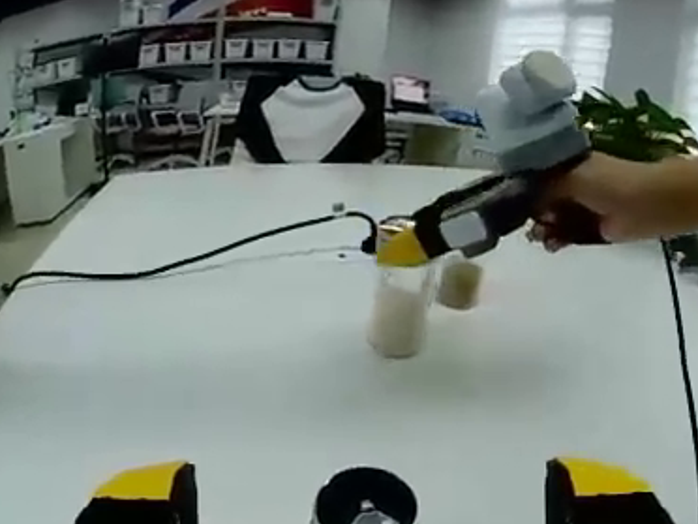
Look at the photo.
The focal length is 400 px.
camera-to-seasoning bottle located at (x=398, y=308) distance: 13 inches
distance the seasoning bottle located at (x=398, y=308) to the white table located at (x=136, y=389): 10 inches
the spot at (x=96, y=391) depth estimate: 11 inches
depth to the spot at (x=241, y=222): 25 inches
excess range of the spot at (x=411, y=128) relative to the white table located at (x=136, y=389): 135 inches
the spot at (x=466, y=74) observed depth: 163 inches
depth reading for the spot at (x=616, y=53): 83 inches
